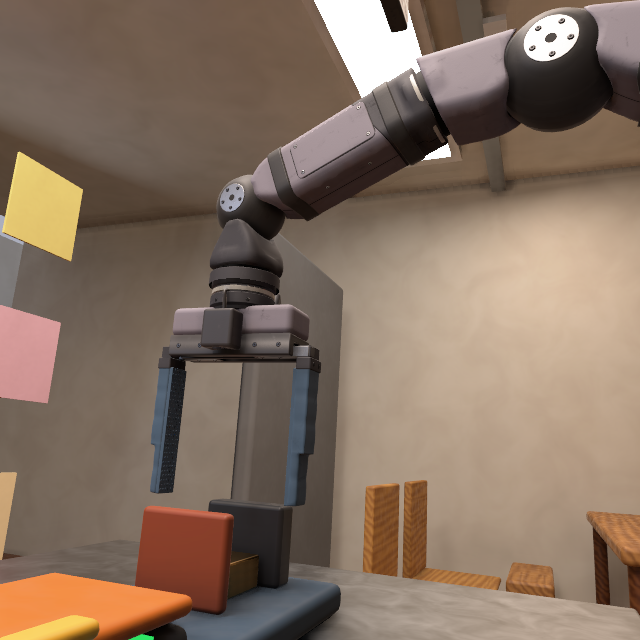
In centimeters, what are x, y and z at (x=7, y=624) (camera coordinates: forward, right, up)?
(31.3, -17.2, -16.8)

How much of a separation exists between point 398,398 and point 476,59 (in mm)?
3743

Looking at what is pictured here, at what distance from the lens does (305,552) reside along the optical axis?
3280 mm

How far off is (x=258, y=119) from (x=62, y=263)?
3030 mm

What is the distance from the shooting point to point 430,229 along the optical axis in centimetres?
431.3

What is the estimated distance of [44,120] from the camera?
12.312ft

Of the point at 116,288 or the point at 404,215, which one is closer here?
the point at 404,215

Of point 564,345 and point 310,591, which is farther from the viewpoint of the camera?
point 564,345

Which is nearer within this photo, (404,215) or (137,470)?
(404,215)

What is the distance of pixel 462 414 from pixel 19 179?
3.091 metres

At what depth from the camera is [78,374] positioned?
520.8cm

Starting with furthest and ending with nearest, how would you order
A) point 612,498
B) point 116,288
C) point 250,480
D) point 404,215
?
1. point 116,288
2. point 404,215
3. point 612,498
4. point 250,480

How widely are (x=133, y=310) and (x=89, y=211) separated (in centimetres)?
100.1

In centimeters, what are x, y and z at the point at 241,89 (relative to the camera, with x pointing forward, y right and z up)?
(330.9, -45.7, 134.3)

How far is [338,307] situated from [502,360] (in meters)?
1.183

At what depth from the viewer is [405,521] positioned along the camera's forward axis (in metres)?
2.854

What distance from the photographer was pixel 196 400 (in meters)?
4.696

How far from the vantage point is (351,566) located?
155.10 inches

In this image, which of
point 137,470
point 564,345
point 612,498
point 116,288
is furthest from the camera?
point 116,288

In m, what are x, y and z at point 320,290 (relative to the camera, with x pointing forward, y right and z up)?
(3.634, 0.003, 0.189)

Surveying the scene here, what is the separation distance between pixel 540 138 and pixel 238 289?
361.2 cm

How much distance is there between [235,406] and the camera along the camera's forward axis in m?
4.554

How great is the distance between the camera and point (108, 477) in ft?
15.839
